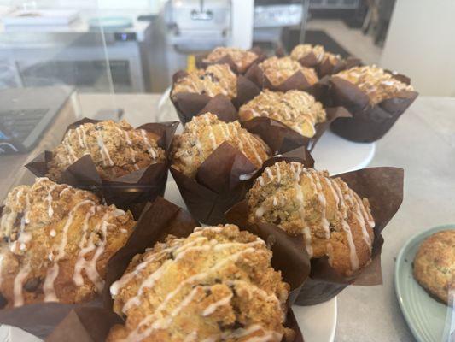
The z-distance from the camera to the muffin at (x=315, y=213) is 33.3 cm.
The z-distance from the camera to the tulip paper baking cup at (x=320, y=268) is 31.9 cm.
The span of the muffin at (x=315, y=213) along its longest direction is 8.1 cm.
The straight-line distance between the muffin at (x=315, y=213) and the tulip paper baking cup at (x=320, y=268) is 3.4 cm.
